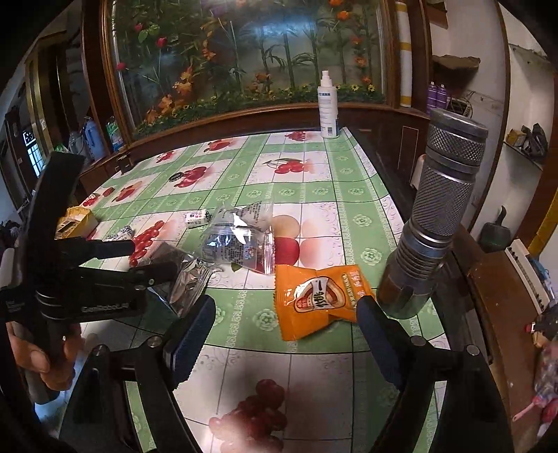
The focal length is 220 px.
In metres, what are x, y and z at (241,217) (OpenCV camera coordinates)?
(-0.042, -0.022, 0.207)

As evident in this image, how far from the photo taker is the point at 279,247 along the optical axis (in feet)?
0.756

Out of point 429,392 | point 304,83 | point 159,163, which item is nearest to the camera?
point 429,392

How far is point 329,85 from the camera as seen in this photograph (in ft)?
1.292

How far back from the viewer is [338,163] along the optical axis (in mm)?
371

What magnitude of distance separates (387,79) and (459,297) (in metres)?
1.322

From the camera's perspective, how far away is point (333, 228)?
0.244 meters

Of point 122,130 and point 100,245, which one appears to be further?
point 122,130

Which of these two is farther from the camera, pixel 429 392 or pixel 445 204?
pixel 445 204

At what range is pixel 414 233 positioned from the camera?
11.4 centimetres

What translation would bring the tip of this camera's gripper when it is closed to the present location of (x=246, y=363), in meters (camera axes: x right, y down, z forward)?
(-0.031, 0.058, 0.014)

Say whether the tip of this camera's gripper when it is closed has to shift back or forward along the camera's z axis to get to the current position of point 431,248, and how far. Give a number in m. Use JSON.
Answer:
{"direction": "back", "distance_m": 0.022}

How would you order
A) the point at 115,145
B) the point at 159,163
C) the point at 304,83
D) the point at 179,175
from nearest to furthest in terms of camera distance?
the point at 179,175 → the point at 159,163 → the point at 304,83 → the point at 115,145

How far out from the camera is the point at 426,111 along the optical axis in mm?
909

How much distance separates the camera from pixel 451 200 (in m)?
0.087

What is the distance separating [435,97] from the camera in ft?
2.585

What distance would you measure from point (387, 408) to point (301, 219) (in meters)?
0.221

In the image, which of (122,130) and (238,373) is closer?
(238,373)

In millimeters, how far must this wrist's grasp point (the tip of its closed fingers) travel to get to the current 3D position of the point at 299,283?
37

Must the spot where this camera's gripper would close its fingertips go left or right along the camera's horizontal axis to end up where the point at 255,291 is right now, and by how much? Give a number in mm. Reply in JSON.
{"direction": "left", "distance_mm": 28}

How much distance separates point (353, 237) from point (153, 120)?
1.557 metres

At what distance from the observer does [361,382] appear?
122 millimetres

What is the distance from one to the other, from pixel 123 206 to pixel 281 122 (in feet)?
3.325

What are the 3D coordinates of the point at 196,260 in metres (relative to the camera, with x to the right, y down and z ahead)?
(-0.090, 0.021, 0.208)

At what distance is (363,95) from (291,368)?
53.37 inches

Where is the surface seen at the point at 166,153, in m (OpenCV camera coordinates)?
(-0.386, -0.283, 0.584)

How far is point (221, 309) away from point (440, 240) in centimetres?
17.9
